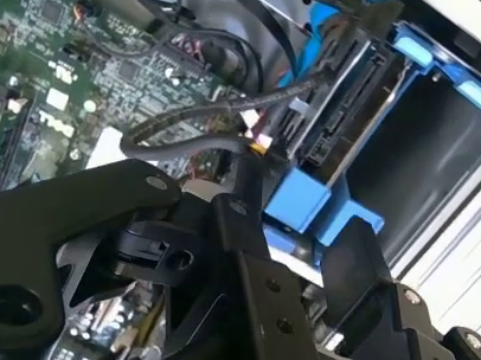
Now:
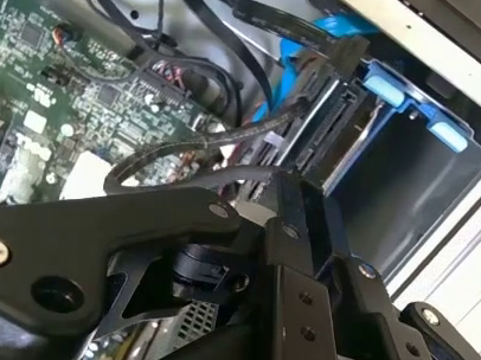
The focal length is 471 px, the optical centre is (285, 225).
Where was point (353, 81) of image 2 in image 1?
[382, 44]
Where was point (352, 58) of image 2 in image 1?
[387, 20]
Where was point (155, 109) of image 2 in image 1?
[176, 83]
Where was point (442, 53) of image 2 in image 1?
[470, 12]
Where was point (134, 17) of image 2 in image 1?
out of view
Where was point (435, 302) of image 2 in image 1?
[450, 266]
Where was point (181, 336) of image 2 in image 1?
hidden
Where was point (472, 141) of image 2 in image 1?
out of view
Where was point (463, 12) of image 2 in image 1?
out of view
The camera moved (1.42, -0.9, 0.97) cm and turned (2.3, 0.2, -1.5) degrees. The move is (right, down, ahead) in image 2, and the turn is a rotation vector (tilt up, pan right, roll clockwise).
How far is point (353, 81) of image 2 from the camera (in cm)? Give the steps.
Match in image 1: (382, 44)
Lens distortion: small
With the camera's turn undone = (382, 44) rotated by (-2.3, -0.2, 1.5) degrees = (383, 68)
Shift in x = 383 - 353 = 30 px
Pixels from centre = 383 - 285 = 98 px
Depth = (focal length × move right - pixels from centre × move ahead) / shift = (471 × 1.42 - 98 × 0.97) / 30 = (668.82 - 95.06) / 30 = 573.76 / 30 = 19.1 cm
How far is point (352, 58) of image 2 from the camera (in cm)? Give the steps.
Match in image 1: (387, 20)
Lens distortion: small
With the camera's turn undone = (387, 20) rotated by (-2.3, -0.2, 1.5) degrees = (389, 45)
Shift in x = 389 - 352 = 37 px
Pixels from centre = 389 - 285 = 104 px
Depth = (focal length × move right - pixels from centre × move ahead) / shift = (471 × 1.42 - 104 × 0.97) / 37 = (668.82 - 100.88) / 37 = 567.94 / 37 = 15.3 cm
